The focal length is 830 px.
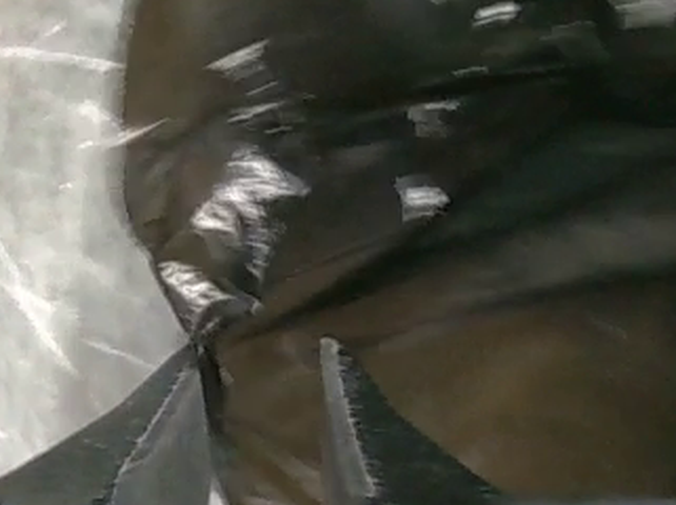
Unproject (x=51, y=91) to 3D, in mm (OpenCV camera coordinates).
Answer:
(-111, -62, 315)

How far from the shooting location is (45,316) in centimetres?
31.8

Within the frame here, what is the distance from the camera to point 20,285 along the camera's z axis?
311mm

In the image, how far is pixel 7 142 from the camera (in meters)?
0.31

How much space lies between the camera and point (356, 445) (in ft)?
0.31

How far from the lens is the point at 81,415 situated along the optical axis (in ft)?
1.07

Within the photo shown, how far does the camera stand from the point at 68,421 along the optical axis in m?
0.32

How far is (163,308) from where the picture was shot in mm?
344

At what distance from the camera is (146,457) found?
91 mm

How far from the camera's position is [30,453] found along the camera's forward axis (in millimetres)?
316
